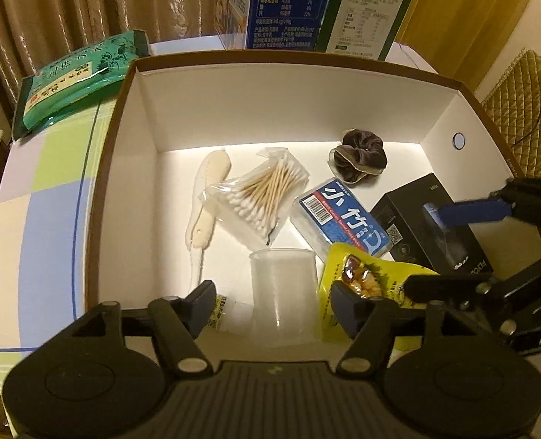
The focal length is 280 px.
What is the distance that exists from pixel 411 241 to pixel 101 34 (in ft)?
4.030

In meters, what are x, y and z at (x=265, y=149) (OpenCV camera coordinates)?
(-0.005, -0.066, 0.256)

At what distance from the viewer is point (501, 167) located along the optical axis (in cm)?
20.1

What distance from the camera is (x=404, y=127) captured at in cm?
28.7

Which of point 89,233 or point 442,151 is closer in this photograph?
point 89,233

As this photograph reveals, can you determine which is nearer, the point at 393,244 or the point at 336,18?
the point at 393,244

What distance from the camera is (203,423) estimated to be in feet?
0.137

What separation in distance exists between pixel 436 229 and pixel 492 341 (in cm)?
18.4

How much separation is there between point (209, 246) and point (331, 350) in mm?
133

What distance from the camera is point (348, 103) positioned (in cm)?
24.6

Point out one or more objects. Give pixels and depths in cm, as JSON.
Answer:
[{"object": "yellow snack bag", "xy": [366, 278], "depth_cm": 19.5}, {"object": "black box", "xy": [419, 223], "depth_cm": 21.9}, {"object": "checked tablecloth", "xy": [45, 203], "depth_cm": 22.1}, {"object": "green packet", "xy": [78, 77], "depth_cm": 25.1}, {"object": "dark scrunchie", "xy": [358, 155], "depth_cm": 25.1}, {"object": "cream brush", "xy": [206, 203], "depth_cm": 23.1}]

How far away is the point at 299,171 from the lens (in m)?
0.253

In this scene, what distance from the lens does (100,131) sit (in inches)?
10.68

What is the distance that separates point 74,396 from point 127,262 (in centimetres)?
11.8

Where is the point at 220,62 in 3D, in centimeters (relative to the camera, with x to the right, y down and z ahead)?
(-3.9, -12.1, 18.8)

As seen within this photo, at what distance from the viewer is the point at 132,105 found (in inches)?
6.86

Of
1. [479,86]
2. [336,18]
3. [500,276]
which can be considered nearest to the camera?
[500,276]

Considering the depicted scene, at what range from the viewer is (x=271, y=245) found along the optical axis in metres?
0.239
